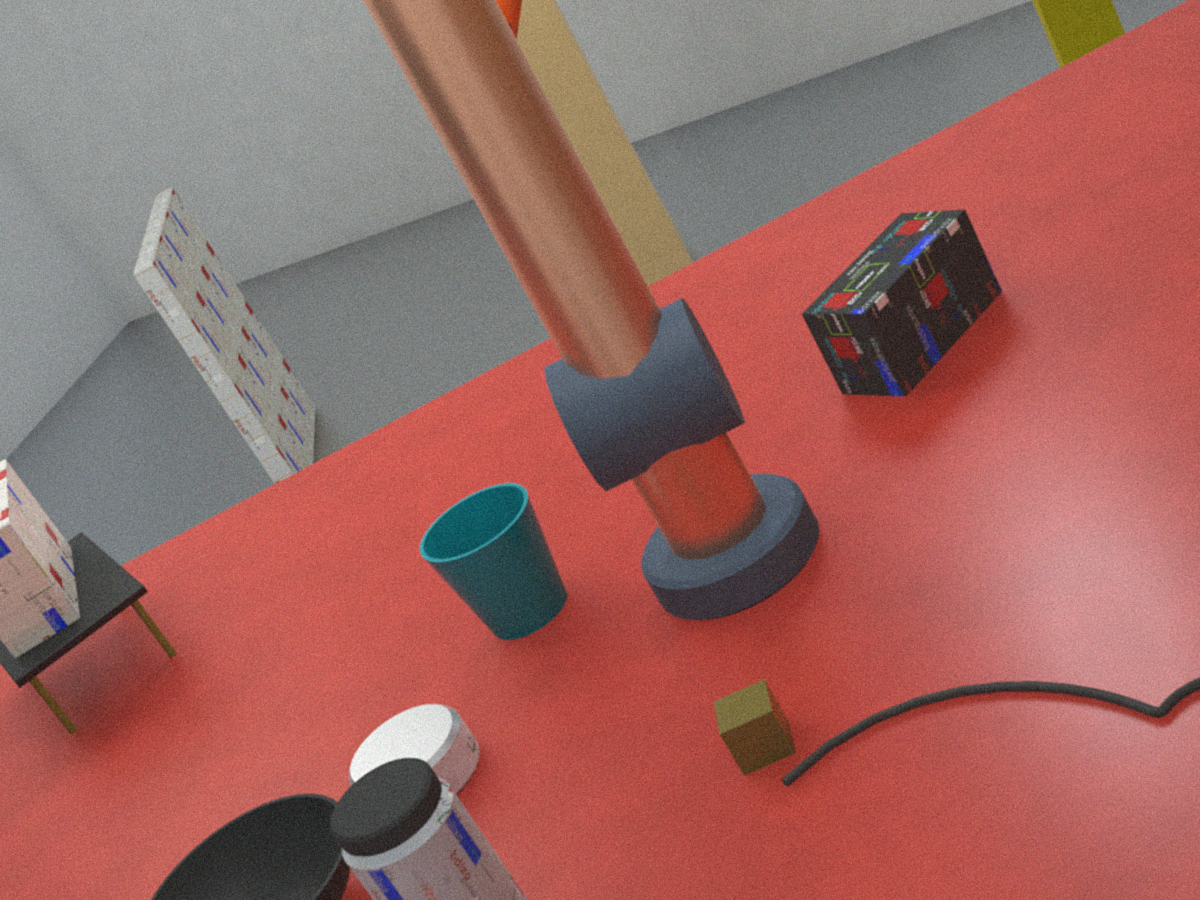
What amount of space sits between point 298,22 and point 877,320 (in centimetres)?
369.9

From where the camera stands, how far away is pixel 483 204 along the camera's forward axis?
123.9 cm

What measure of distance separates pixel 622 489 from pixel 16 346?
13.161 ft

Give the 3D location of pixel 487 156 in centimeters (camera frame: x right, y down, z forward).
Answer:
(-6.9, -17.9, 121.4)

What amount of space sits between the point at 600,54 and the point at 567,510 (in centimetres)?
326.9

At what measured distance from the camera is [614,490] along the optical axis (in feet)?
5.086

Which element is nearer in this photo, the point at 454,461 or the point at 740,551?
the point at 740,551

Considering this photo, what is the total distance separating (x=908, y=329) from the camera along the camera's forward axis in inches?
57.01

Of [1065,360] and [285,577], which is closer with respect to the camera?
[1065,360]

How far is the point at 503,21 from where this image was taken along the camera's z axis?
1210 mm

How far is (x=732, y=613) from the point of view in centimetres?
131.7

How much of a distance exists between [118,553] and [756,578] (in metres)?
3.096

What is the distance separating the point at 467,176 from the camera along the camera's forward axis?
123.3cm

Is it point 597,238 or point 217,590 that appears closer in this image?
point 597,238

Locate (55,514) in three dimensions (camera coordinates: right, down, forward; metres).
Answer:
(-1.253, 0.148, 4.581)

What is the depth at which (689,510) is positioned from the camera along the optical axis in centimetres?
130.8

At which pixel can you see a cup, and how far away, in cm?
[501, 568], 139.3 cm

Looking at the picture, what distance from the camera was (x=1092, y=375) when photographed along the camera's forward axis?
135.2cm
